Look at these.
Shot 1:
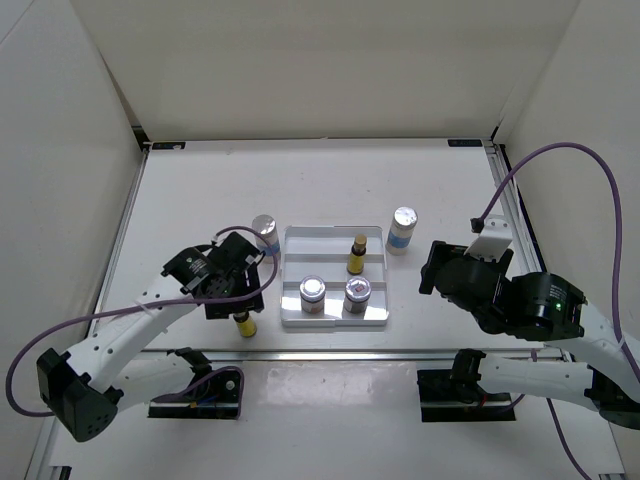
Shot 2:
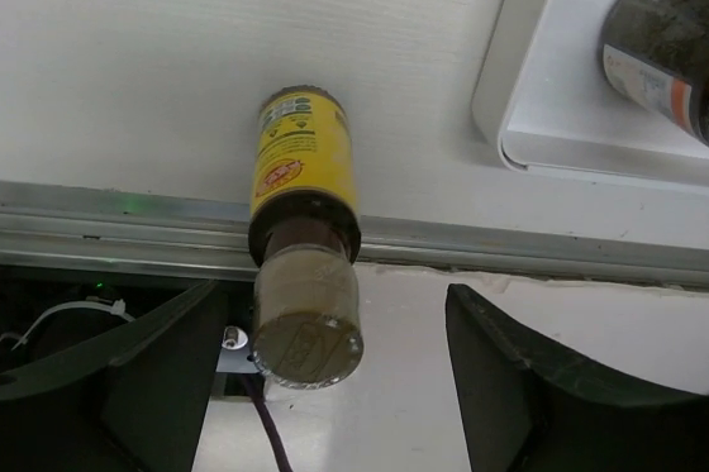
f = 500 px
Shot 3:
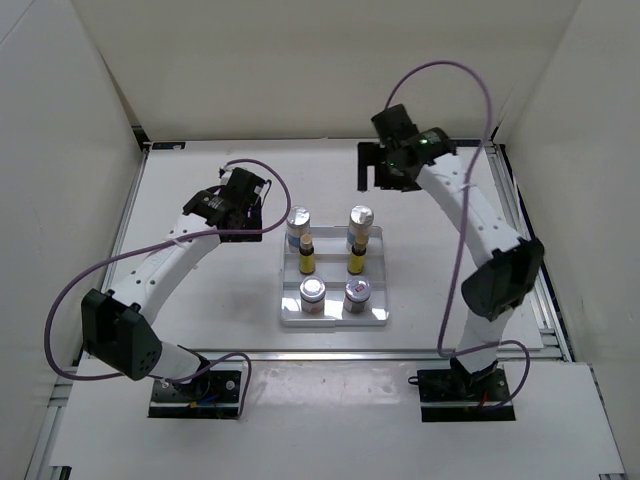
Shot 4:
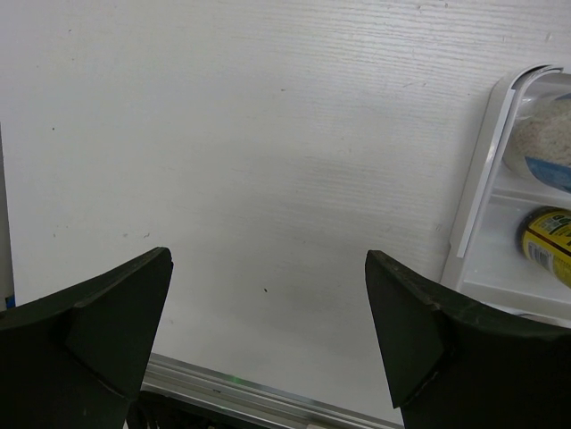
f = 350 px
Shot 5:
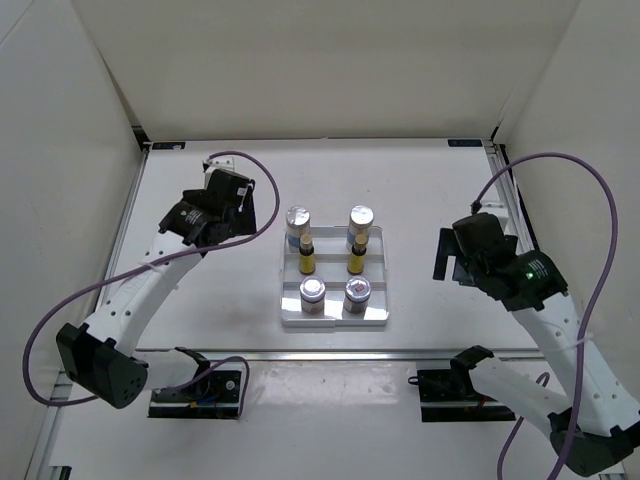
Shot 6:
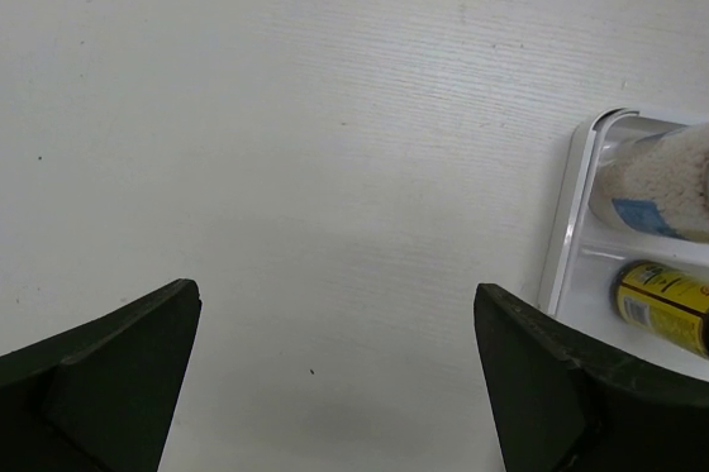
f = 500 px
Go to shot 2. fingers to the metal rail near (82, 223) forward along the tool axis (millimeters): 99
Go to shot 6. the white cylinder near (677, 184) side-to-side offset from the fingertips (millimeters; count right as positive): 149
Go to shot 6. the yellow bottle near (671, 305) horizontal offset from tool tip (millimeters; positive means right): 175
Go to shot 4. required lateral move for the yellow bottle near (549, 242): right
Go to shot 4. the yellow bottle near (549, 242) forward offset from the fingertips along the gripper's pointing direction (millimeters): 50
